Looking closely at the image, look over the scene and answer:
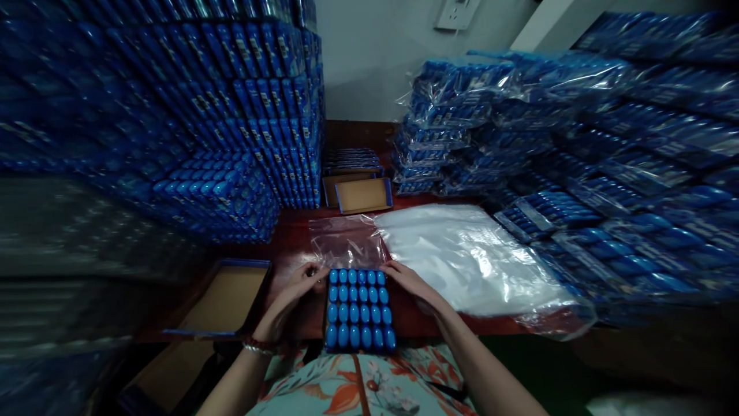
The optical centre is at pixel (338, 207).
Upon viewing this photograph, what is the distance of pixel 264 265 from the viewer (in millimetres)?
433

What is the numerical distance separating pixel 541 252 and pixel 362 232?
18.29 inches

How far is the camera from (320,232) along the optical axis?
0.535 meters

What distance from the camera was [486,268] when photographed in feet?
1.436

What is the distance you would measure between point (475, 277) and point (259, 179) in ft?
1.926

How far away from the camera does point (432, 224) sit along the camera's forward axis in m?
0.538

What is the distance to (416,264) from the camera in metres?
0.462

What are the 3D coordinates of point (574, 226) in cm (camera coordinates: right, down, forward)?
(55.2, 6.0, 42.5)

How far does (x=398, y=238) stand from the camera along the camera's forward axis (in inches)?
20.38

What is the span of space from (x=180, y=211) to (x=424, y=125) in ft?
1.893

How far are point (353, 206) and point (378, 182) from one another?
13.6 centimetres

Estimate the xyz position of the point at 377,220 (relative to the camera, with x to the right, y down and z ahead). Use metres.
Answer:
(0.120, 0.056, 0.563)

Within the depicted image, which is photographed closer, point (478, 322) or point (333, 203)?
point (478, 322)

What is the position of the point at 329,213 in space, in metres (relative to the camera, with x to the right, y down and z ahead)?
(-0.032, 0.030, 0.606)

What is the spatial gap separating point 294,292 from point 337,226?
26.1 centimetres

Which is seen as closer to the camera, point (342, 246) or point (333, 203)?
point (342, 246)

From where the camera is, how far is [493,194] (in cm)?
62.1

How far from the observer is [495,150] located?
1.506 feet

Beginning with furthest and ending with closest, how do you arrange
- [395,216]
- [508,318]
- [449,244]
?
[395,216] → [449,244] → [508,318]

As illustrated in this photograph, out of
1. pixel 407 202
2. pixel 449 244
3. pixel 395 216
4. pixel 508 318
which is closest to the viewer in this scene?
pixel 508 318

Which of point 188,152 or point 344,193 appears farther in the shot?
point 344,193

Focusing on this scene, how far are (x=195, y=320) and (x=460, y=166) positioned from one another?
32.42 inches

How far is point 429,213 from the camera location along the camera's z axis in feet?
1.856
